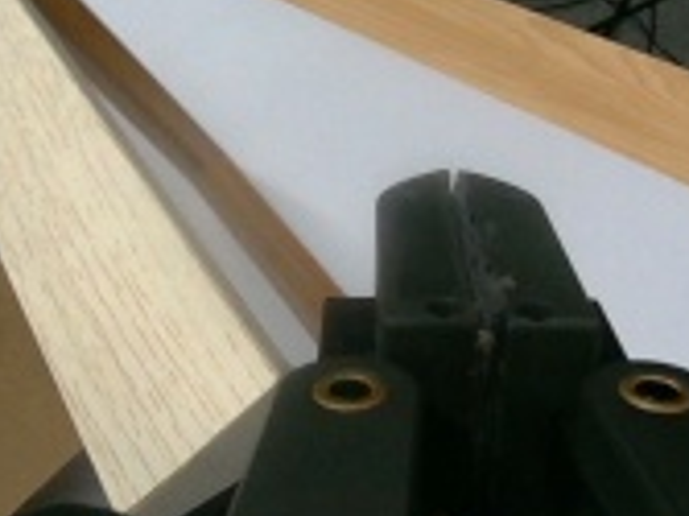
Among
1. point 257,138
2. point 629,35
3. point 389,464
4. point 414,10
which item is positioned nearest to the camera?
point 389,464

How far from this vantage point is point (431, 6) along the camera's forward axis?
51.0 centimetres

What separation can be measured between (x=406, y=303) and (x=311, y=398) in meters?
0.015

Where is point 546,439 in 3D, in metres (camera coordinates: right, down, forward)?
(0.018, 0.016, 0.079)

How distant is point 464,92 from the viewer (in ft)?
1.369

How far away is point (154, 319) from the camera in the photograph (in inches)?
3.64

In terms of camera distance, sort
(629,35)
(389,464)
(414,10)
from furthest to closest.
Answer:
(629,35) → (414,10) → (389,464)

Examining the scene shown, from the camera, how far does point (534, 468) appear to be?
0.261 ft

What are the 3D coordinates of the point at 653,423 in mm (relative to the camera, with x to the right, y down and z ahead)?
(23, 12, 66)

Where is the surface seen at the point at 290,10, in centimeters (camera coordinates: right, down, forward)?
(-2.9, -13.5, 48.4)

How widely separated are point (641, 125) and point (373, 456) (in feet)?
1.281

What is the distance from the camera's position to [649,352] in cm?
30.7

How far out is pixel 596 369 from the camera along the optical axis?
75 mm

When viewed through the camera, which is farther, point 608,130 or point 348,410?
point 608,130

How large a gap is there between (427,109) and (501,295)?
1.111ft

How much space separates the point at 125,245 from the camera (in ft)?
0.327

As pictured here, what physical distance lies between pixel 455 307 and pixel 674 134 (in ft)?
1.207

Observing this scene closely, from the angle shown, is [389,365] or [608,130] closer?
[389,365]

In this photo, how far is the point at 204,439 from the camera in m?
0.083

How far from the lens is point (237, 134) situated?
1.348ft

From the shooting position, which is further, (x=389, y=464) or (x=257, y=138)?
(x=257, y=138)
